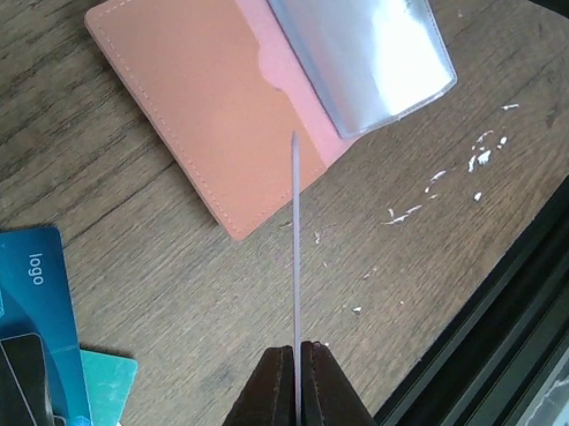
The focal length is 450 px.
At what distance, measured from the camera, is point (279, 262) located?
22.0 cm

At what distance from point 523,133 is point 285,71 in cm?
18.3

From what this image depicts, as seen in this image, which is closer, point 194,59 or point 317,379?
point 317,379

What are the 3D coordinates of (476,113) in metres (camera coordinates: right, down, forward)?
(0.118, -0.061, 0.273)

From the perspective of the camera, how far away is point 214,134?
7.35 inches

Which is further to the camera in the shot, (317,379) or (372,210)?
(372,210)

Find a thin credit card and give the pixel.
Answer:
(296,239)

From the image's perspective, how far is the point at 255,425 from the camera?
6.2cm

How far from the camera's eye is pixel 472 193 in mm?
276

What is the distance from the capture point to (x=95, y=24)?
16.4 centimetres

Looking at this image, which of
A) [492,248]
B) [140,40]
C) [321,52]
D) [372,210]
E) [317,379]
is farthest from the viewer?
[492,248]

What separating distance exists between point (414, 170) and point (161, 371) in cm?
16.8

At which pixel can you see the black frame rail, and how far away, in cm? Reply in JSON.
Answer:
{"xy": [544, 274], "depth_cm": 31.4}

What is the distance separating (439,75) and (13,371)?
21.2 cm

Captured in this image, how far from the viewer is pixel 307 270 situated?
0.227 metres

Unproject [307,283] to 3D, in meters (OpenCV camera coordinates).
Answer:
(0.012, 0.035, 0.228)

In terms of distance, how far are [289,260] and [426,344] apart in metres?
0.109

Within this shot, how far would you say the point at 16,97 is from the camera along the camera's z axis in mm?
167

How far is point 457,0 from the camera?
0.260m

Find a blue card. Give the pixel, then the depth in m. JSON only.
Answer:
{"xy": [7, 285], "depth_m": 0.167}
